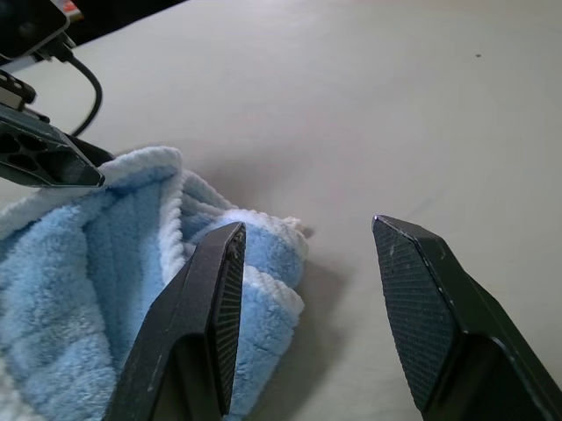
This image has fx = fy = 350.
Q1. What's nearer the camera in this picture, point (50, 130) or point (486, 311)? Answer in a sentence.
A1. Depth-wise, of point (50, 130) and point (486, 311), the nearer is point (486, 311).

Q2. Checking: how far is point (304, 173) from point (486, 311)? I need it in centimeters. Answer in a sentence.
A2. As the crow flies, point (304, 173) to point (486, 311) is 16.4 cm.

Q3. How far is point (433, 350) from where the picture was taken? I need it in centimeters. Answer in a sentence.
A3. From the lens, point (433, 350) is about 6.6 cm away.

